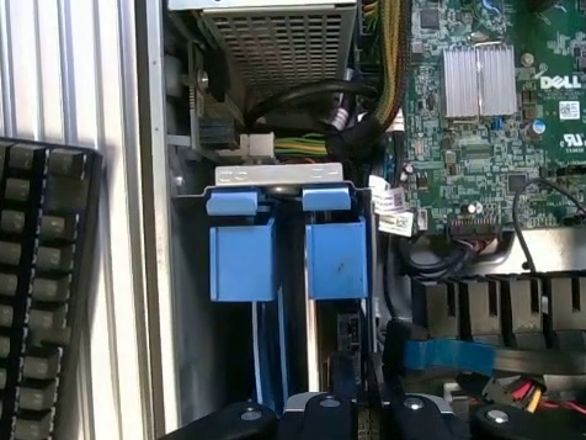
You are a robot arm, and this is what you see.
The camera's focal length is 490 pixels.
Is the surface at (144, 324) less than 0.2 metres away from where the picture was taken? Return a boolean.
False
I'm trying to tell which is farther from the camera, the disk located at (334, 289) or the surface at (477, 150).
The surface at (477, 150)
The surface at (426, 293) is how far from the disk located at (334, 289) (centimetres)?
8.1 centimetres
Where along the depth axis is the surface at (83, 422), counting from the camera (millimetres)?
344 millimetres
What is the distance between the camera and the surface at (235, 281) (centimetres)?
17.1 centimetres
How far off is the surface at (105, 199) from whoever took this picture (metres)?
0.339 metres
